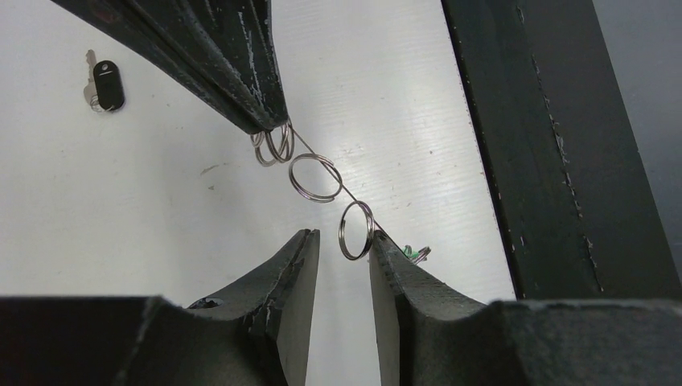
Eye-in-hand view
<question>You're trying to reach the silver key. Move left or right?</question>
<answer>Left.</answer>
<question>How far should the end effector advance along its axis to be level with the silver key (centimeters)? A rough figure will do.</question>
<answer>19 centimetres.</answer>
